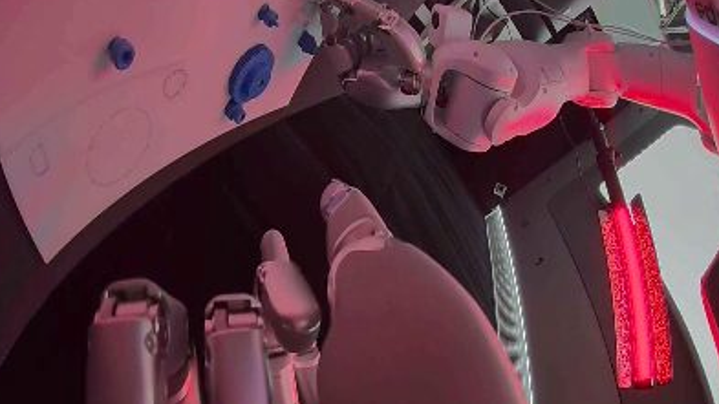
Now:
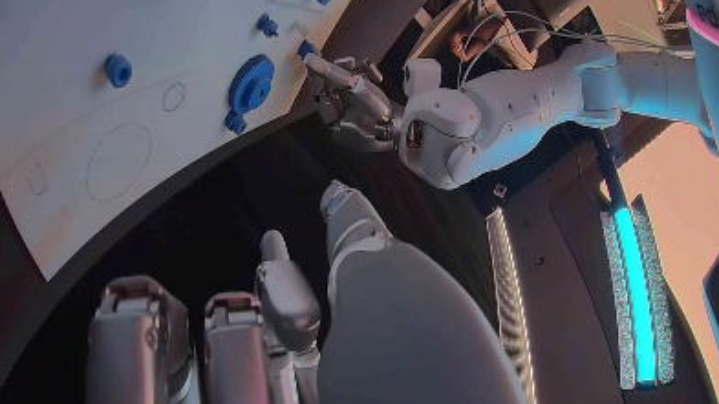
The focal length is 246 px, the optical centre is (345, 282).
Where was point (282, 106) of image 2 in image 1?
[282, 97]
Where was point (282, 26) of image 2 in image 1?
[283, 16]
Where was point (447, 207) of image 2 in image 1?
[447, 206]
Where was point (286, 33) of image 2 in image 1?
[286, 24]
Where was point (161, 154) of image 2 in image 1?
[161, 140]
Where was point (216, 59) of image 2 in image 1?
[217, 47]
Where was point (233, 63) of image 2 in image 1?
[233, 51]
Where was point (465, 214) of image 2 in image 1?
[465, 214]
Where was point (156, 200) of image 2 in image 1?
[155, 187]
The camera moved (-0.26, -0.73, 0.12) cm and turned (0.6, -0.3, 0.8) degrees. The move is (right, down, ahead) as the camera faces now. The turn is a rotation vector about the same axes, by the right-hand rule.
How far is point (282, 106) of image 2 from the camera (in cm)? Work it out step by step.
Same point in image 1: (282, 97)
Lens distortion: too large to triangulate
Depth by eye ≈ 35.1 cm
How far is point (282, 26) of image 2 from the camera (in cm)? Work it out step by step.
Same point in image 1: (283, 16)
Lens distortion: too large to triangulate
Depth by eye ≈ 20.0 cm
